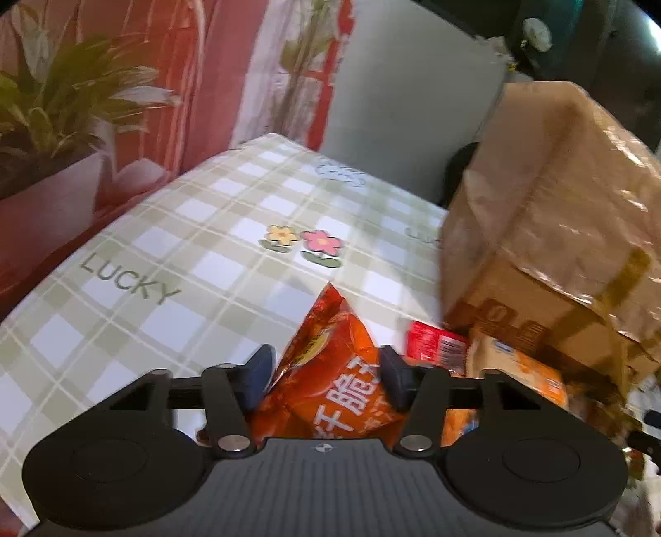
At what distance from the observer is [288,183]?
37.4cm

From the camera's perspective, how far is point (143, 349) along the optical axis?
0.559 feet

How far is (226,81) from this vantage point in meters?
0.356

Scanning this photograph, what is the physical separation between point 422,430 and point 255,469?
0.038 m

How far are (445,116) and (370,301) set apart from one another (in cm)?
141.7

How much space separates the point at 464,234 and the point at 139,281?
29.4 cm

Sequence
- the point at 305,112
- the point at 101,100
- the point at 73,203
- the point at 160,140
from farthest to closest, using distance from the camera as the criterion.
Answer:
1. the point at 305,112
2. the point at 160,140
3. the point at 73,203
4. the point at 101,100

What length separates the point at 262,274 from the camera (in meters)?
0.249

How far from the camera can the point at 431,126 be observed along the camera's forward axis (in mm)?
1294

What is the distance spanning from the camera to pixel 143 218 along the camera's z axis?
0.256 m

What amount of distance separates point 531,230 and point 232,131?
1.453ft

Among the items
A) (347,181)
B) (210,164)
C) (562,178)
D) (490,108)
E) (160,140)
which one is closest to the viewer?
(562,178)

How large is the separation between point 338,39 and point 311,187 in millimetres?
476

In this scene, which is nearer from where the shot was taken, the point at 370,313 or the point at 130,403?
the point at 130,403

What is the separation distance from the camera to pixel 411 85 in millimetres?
1088

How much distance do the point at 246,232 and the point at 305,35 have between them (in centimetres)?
44.7

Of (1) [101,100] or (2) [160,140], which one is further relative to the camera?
(2) [160,140]

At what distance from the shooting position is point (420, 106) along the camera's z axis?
3.908ft

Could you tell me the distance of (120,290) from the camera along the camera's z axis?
19.4 cm

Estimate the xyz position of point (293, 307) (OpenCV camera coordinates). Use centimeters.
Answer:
(-2.4, 2.2, 23.3)

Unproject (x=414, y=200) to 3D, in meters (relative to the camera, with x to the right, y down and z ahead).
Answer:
(0.138, -0.121, 0.453)

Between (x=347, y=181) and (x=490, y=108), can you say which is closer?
(x=347, y=181)

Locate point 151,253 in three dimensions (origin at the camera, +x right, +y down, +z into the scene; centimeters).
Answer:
(-14.5, -2.1, 22.9)
